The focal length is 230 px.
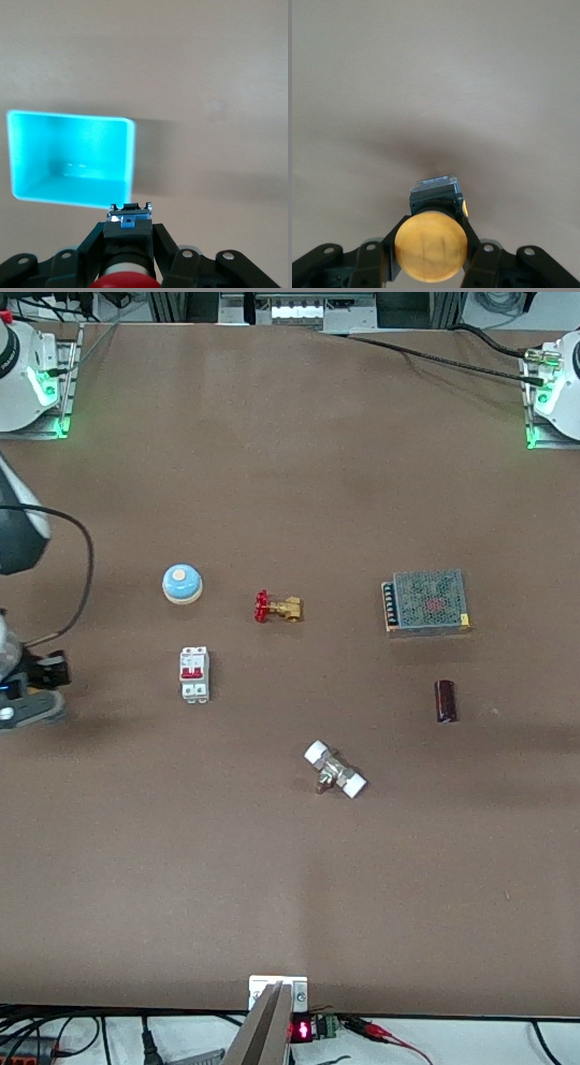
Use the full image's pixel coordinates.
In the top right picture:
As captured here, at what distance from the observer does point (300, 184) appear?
0.266m

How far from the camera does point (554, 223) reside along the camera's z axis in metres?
0.253

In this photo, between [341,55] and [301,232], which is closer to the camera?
[341,55]

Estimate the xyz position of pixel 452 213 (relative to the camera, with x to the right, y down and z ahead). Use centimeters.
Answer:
(1.1, 4.6, 15.3)

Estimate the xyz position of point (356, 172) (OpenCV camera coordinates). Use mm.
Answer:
(-87, 31, 260)

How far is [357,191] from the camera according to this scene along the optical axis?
26.3cm

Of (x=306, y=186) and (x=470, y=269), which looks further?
(x=306, y=186)

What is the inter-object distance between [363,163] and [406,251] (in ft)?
0.510

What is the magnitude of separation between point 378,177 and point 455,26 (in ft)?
0.583

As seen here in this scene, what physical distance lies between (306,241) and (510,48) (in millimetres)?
310

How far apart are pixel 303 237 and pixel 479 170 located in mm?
215

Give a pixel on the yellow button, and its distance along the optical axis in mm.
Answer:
(431, 245), 119 mm

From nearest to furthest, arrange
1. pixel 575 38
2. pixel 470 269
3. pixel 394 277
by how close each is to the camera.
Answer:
pixel 470 269, pixel 394 277, pixel 575 38

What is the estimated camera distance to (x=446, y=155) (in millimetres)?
251

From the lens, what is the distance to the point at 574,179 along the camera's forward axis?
0.804ft

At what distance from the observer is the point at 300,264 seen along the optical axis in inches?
4.00

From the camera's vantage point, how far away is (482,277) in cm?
8.5

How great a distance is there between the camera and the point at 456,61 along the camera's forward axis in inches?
9.37
